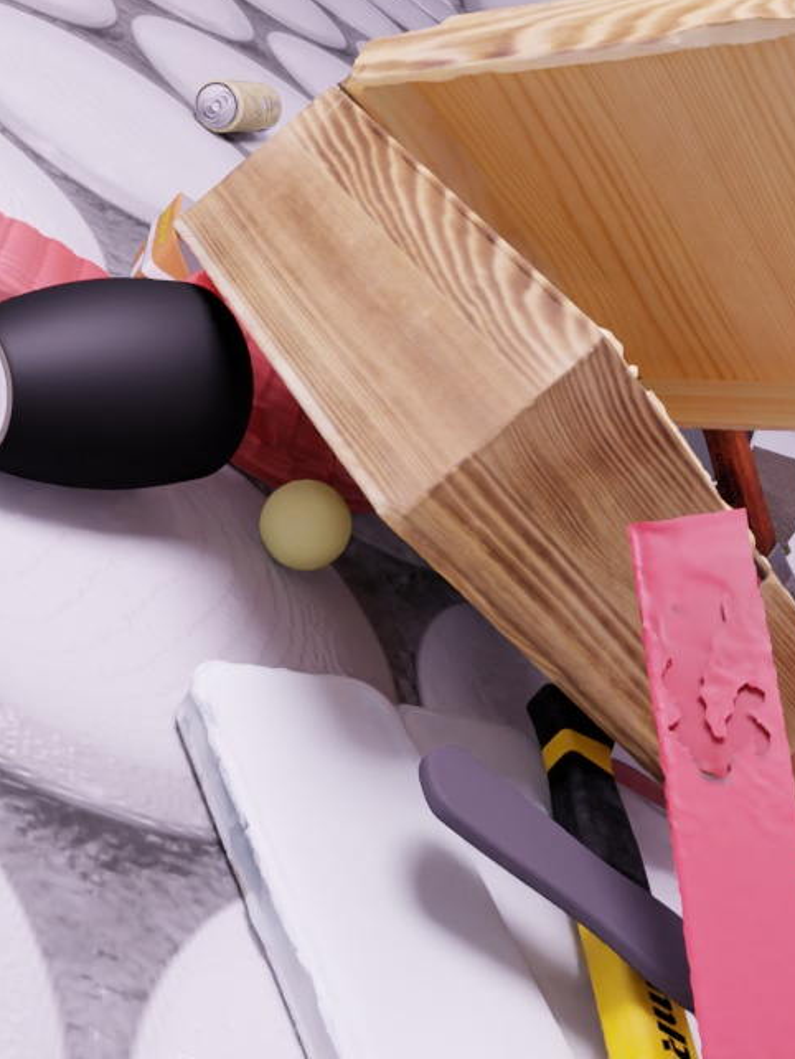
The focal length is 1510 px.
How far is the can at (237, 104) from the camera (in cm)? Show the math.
Edges: (192, 107), (282, 107)
True span: about 6.8 cm
Span in pixels = 282 - 192 = 90 px
Depth = focal length * true span / span in pixels = 1510 * 6.8 / 90 = 114.1 cm
